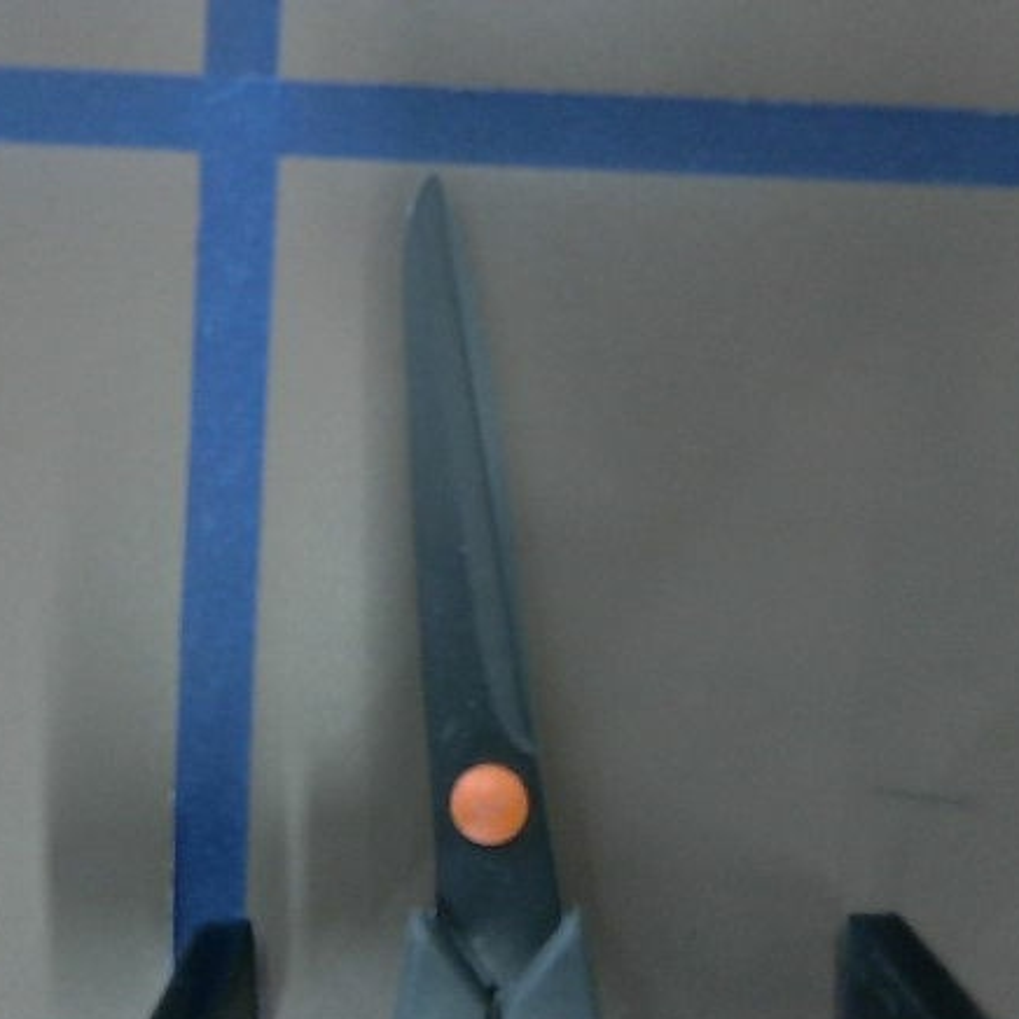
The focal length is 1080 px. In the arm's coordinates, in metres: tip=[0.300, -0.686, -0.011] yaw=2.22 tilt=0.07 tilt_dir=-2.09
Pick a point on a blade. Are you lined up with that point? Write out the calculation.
Blade: pixel (496, 893)
Spot straight below the gripper: (543, 952)
Offset right in the picture ~ -0.006 m
Offset up in the picture ~ 0.016 m
Picture right, in the arm's axes = (cos(yaw), sin(yaw)) = (cos(2.22), sin(2.22)) = (-0.605, 0.797)
Picture up, in the arm's axes = (-sin(yaw), cos(yaw)) = (-0.797, -0.605)
Move = offset right * picture right + offset up * picture up = -0.006 * (-0.605, 0.797) + 0.016 * (-0.797, -0.605) = (-0.009, -0.014) m
New position = tip + move = (0.300, -0.686) + (-0.009, -0.014) = (0.291, -0.700) m
Length of the move = sqrt((-0.009)**2 + (-0.014)**2) = 0.017 m
Lined up (within 0.02 m)? 0.017 < 0.02, so yes
